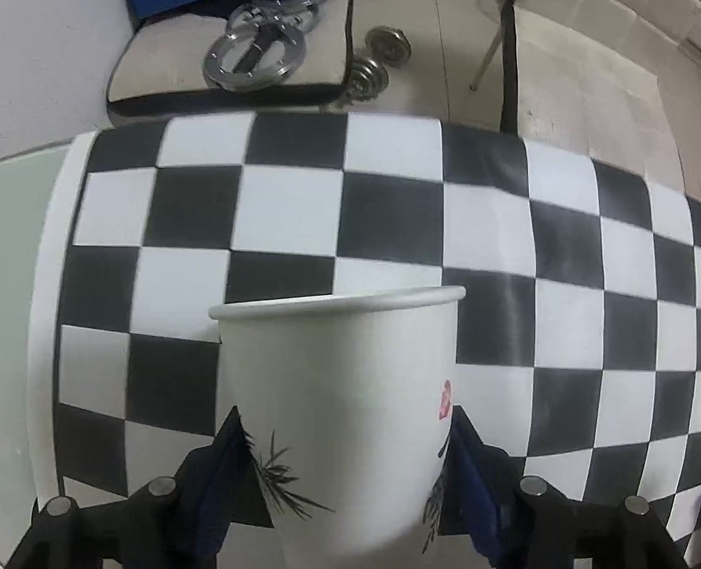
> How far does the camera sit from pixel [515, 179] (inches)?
6.5
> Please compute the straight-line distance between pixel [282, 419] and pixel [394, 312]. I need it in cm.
3.5
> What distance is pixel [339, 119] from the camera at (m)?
0.166
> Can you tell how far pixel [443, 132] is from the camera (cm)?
16.7
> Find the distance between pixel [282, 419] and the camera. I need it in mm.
81
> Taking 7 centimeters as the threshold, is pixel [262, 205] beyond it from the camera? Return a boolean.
true
